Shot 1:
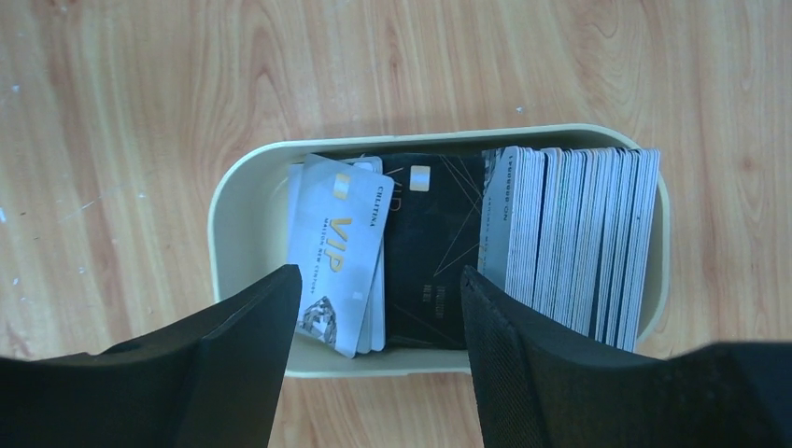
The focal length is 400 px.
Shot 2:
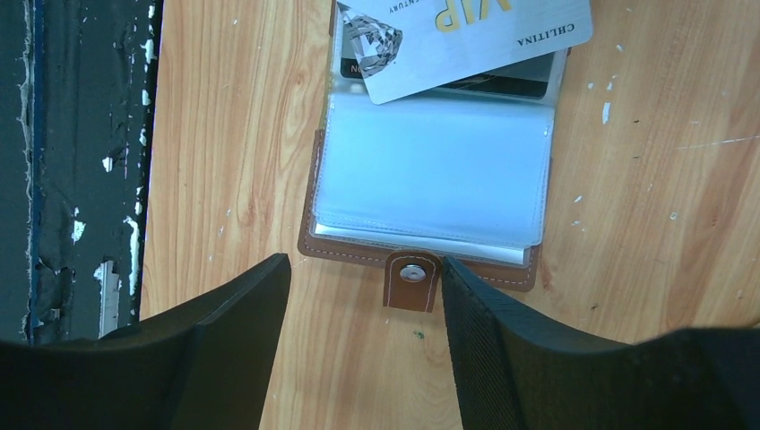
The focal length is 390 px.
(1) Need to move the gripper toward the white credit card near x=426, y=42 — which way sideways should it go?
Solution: right
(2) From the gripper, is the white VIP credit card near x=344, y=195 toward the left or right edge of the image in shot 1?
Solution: left
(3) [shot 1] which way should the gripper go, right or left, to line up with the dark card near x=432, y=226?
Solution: right
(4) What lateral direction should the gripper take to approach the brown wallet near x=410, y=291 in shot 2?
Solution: right
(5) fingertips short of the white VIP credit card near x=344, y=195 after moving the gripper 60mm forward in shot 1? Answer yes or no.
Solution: no
